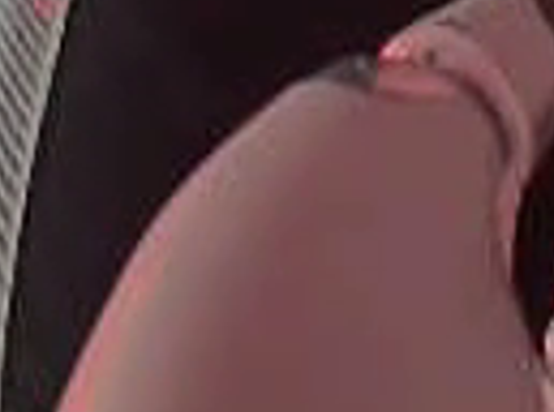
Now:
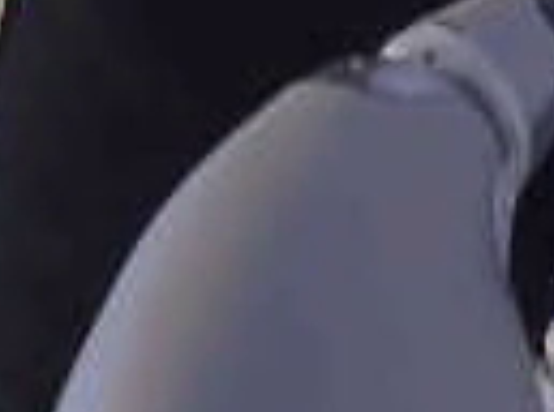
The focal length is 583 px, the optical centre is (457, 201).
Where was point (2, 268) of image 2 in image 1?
[62, 284]
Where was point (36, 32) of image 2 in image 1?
[95, 52]
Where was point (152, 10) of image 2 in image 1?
[214, 34]
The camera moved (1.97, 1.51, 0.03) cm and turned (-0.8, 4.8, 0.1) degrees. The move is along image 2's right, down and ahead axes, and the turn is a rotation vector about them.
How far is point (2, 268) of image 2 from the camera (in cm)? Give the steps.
Same point in image 1: (62, 284)
Lens distortion: too large to triangulate
Depth ~ 88.7 cm
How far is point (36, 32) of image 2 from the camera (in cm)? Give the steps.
Same point in image 1: (95, 52)
Lens distortion: too large to triangulate
Depth ~ 90.2 cm
